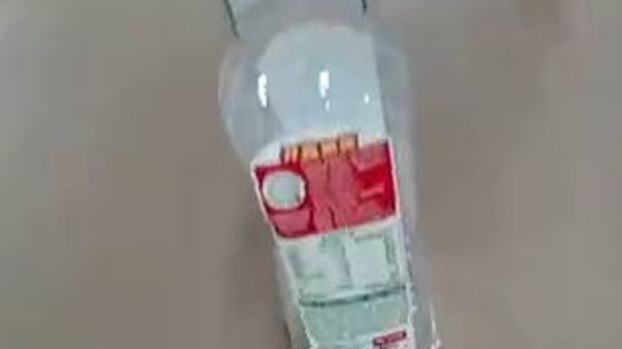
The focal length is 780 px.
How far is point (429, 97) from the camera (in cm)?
44.8
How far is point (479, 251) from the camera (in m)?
0.346
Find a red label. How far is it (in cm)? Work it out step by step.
Location: (328, 184)
Edges: (261, 199), (393, 170)
Span in pixels = √((393 − 261)² + (199 − 170)²) = 135 px
True span ≈ 4.1 cm
Distance = focal length × true span / span in pixels = 780 × 4.1 / 135 = 23.7 cm
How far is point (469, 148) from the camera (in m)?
0.408
